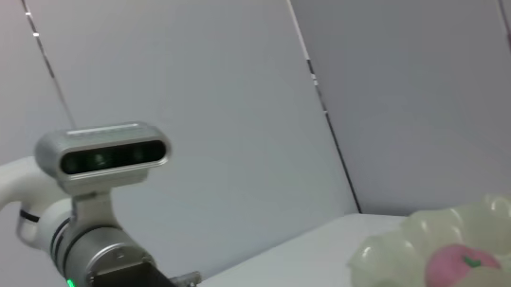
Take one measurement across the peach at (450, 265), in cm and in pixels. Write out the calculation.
Real size: about 5.6 cm
Edges: (425, 276), (484, 251)
Size in the image = sqrt((484 - 425)^2 + (276 - 251)^2) = 64 px
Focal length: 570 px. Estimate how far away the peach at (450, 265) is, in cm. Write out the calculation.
Distance from the camera = focal length * real size / size in the image = 570 * 5.6 / 64 = 49.9 cm
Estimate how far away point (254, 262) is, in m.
0.92
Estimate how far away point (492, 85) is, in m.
0.64
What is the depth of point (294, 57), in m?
0.95
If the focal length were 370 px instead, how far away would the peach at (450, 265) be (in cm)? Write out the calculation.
Distance from the camera = focal length * real size / size in the image = 370 * 5.6 / 64 = 32.4 cm
